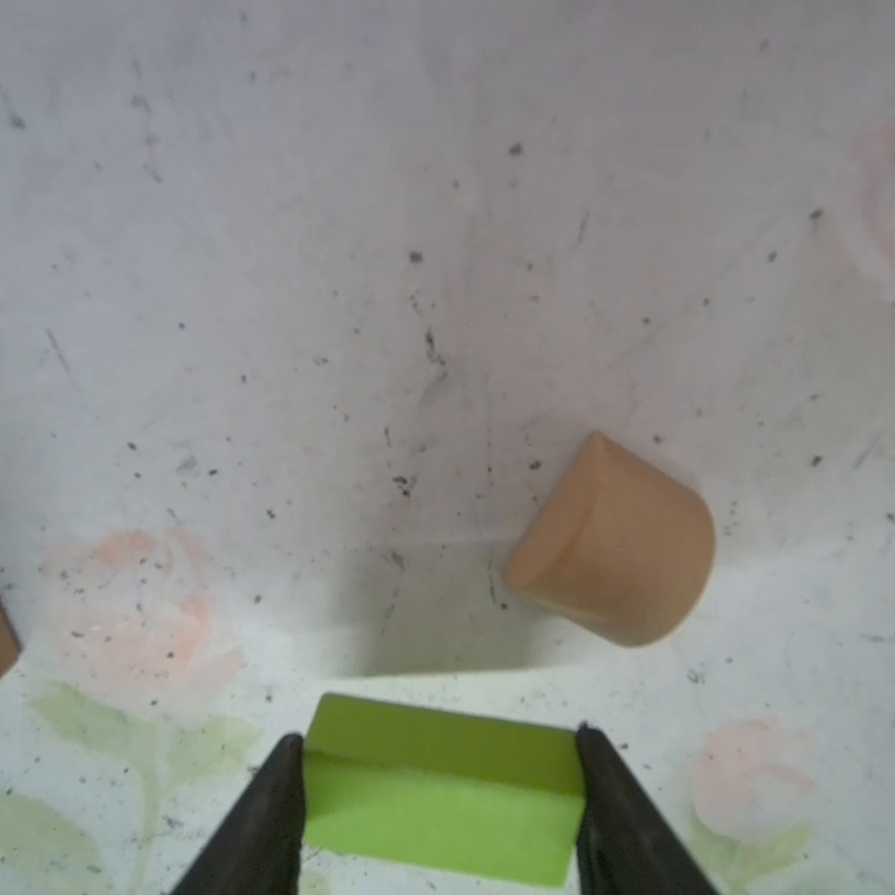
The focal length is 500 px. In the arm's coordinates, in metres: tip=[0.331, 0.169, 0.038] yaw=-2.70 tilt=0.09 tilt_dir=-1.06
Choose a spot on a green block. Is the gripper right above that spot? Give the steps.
Green block: pixel (441, 791)
Where the gripper would land: (435, 762)
Error right in the picture ~ 0.001 m
Error up in the picture ~ 0.003 m
Picture right, in the arm's axes = (cos(yaw), sin(yaw)) = (cos(-2.70), sin(-2.70)) = (-0.904, -0.427)
Picture up, in the arm's axes = (-sin(yaw), cos(yaw)) = (0.427, -0.904)
Move = error right * picture right + error up * picture up = 0.001 * (-0.904, -0.427) + 0.003 * (0.427, -0.904) = (0.000, -0.003) m
New position = tip + move = (0.331, 0.169) + (0.000, -0.003) = (0.331, 0.166) m
Length of the move = sqrt(0.000**2 + (-0.003)**2) = 0.003 m
Lined up (within 0.02 m)? 0.003 < 0.02, so yes
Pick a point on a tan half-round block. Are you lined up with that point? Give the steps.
Tan half-round block: pixel (614, 543)
Where the gripper would land: (435, 762)
Error right in the picture ~ 0.032 m
Error up in the picture ~ 0.038 m
Picture right, in the arm's axes = (cos(yaw), sin(yaw)) = (cos(-2.70), sin(-2.70)) = (-0.904, -0.427)
Picture up, in the arm's axes = (-sin(yaw), cos(yaw)) = (0.427, -0.904)
Move = error right * picture right + error up * picture up = 0.032 * (-0.904, -0.427) + 0.038 * (0.427, -0.904) = (-0.013, -0.048) m
New position = tip + move = (0.331, 0.169) + (-0.013, -0.048) = (0.318, 0.121) m
Length of the move = sqrt((-0.013)**2 + (-0.048)**2) = 0.050 m
Lined up (within 0.02 m)? 0.050 >= 0.02, so no
